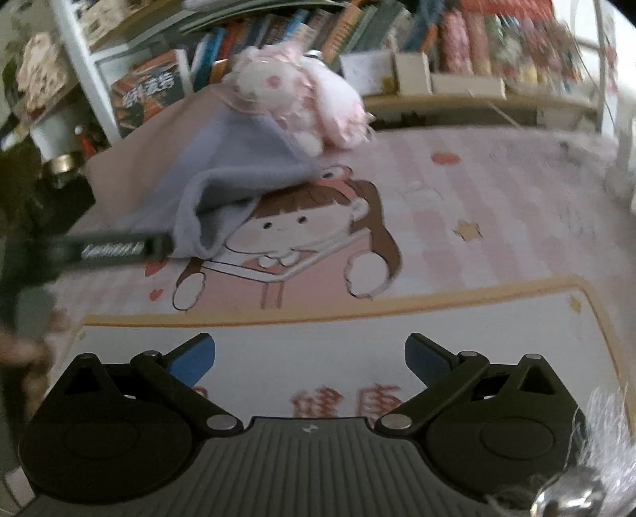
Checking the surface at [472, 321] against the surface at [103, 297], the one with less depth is the surface at [472, 321].
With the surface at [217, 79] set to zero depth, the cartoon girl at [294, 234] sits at -17 cm.
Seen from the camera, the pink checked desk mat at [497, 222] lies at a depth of 22 cm.
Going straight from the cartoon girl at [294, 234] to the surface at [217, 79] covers 38 cm.
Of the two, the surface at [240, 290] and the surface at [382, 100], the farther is the surface at [382, 100].
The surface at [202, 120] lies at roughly 35 cm from the camera.
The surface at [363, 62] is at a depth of 39 cm.
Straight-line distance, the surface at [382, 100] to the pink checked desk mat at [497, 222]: 29 cm.
